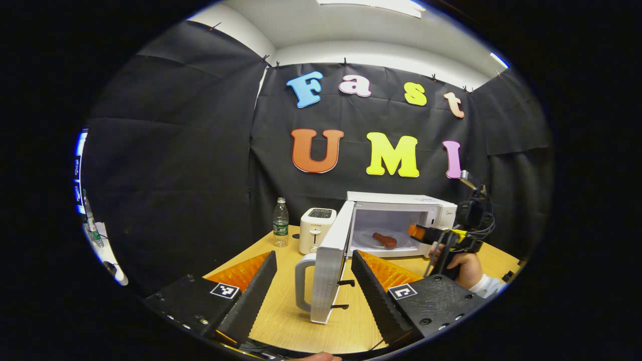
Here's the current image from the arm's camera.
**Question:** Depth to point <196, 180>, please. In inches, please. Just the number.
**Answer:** 22.7

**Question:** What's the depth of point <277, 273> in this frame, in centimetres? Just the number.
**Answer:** 38.1

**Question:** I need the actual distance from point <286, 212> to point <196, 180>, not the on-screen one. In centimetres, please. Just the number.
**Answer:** 46.1

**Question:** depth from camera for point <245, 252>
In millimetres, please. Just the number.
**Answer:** 463

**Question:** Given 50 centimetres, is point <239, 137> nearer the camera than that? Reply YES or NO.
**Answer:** NO

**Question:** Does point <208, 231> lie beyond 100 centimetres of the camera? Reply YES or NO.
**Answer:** NO

